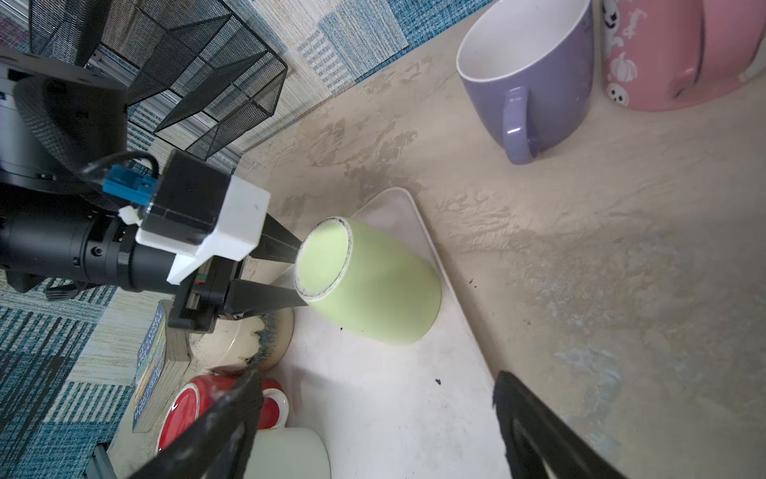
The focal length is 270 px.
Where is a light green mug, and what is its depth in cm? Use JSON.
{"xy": [371, 285], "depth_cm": 17.6}
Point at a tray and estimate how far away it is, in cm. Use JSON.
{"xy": [397, 424], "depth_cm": 21.2}
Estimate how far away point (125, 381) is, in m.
0.622
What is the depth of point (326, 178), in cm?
44.3
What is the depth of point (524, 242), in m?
0.212
